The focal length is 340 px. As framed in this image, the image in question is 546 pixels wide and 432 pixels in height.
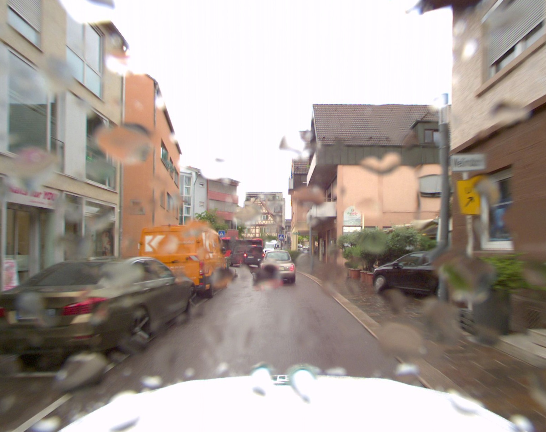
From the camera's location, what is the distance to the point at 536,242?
500cm

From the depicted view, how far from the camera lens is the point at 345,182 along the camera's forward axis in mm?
23799

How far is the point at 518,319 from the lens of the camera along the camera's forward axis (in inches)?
205

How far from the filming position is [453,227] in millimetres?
7641

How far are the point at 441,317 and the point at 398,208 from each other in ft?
58.7

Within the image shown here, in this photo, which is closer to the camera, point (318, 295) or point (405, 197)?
point (318, 295)

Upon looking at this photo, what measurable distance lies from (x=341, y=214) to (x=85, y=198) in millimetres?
16131

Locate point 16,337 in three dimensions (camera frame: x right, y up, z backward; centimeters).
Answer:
(-316, -149, -421)

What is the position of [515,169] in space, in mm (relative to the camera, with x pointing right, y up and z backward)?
(3956, 730, -5578)

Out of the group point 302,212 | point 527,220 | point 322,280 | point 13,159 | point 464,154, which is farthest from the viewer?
point 302,212

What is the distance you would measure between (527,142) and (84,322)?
6.88 metres

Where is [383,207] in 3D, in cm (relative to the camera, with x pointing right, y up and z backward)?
(757, 55, -2352)

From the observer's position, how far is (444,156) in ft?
24.8

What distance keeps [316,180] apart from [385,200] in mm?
7396

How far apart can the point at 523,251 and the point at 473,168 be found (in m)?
1.65

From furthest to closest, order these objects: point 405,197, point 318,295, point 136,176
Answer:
1. point 405,197
2. point 136,176
3. point 318,295

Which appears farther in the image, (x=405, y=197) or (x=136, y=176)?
(x=405, y=197)

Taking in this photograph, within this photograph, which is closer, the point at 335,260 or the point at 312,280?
the point at 312,280

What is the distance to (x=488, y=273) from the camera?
501 cm

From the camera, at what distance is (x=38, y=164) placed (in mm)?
9677

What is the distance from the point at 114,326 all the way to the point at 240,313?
3.80 metres

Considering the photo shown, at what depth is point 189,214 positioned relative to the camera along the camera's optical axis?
5315 centimetres

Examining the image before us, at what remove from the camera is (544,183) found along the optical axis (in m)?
4.87
